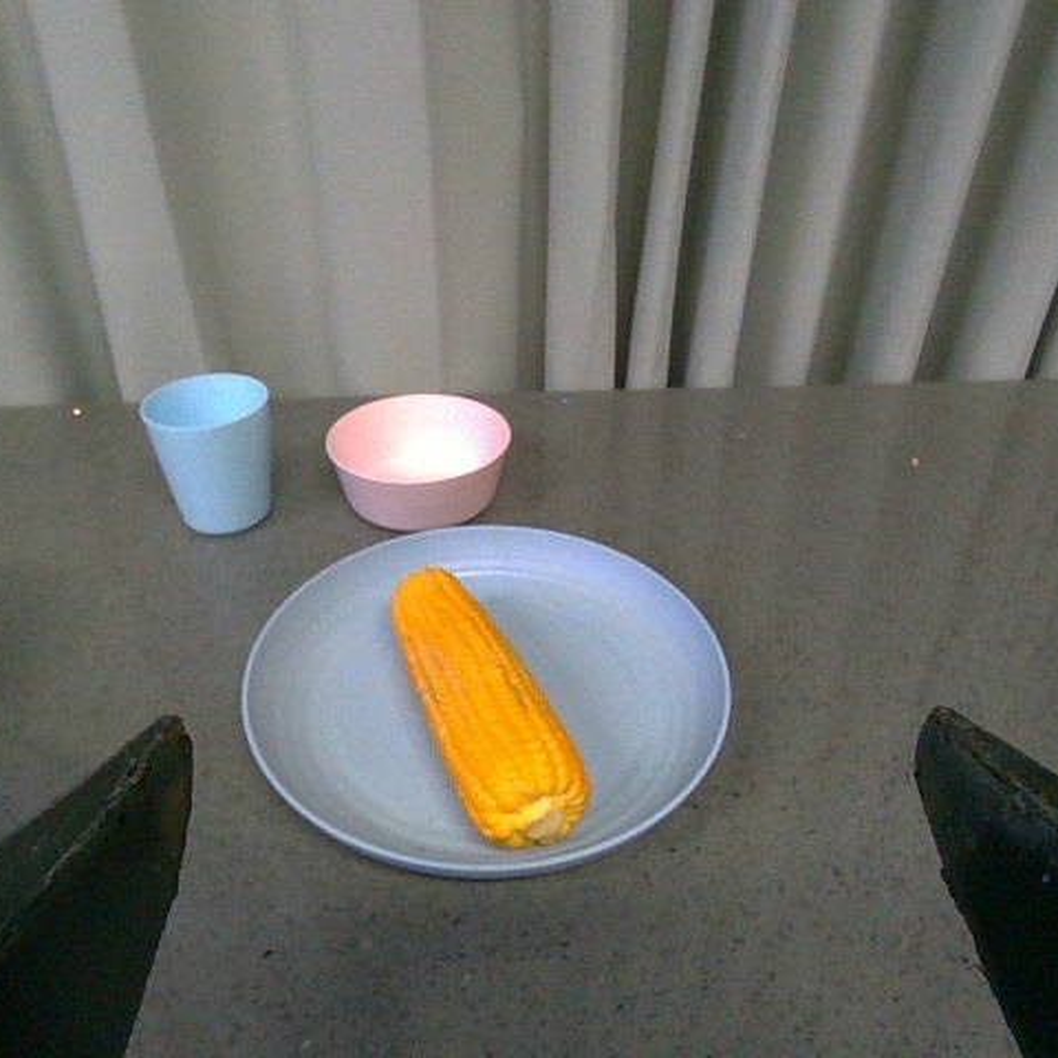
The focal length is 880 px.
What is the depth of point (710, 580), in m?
0.513
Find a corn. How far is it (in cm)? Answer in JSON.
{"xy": [510, 754], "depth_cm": 34.6}
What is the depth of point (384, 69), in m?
0.588
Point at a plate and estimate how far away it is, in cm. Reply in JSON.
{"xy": [627, 660], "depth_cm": 44.7}
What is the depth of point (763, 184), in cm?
63.4
